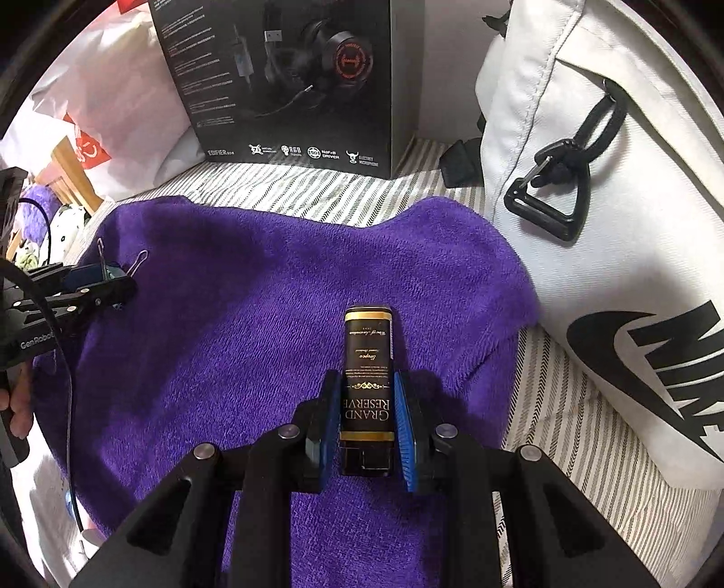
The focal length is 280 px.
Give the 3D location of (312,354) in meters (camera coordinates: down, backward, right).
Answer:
(0.023, -0.136, -0.027)

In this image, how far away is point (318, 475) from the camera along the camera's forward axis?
2.45 inches

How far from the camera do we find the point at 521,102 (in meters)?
0.077

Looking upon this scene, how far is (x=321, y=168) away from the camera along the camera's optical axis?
0.216 meters

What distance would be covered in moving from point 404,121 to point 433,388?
0.196m

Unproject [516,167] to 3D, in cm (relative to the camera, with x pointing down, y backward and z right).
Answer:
(-5.9, -9.5, 6.3)

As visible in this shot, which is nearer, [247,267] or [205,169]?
[247,267]

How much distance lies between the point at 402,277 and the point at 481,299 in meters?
0.038

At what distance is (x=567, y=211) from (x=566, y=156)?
0.021 meters

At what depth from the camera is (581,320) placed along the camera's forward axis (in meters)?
0.098

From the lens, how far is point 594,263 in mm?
81

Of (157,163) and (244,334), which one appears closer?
(244,334)

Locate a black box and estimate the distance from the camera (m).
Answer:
[367,389], 0.117 m

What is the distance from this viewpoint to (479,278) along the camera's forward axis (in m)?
0.113

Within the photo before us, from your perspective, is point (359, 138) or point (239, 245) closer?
point (239, 245)

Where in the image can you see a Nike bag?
[611,216]

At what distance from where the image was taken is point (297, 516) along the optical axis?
98 millimetres

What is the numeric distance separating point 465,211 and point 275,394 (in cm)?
12.8

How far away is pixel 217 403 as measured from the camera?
125 mm
